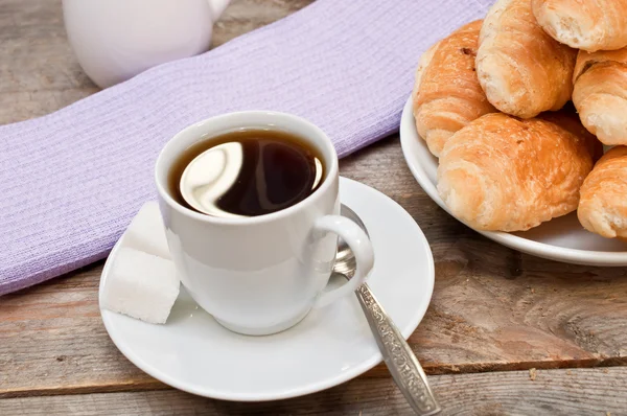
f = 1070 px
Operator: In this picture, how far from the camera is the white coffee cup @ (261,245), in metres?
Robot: Looks like 0.427 m.
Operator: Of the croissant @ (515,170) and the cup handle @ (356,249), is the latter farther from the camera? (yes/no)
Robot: no
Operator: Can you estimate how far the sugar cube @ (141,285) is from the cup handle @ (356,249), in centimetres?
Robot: 10.0 cm or so.
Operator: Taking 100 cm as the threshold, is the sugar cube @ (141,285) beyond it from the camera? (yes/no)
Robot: no
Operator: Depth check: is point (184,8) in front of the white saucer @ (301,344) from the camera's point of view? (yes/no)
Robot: no
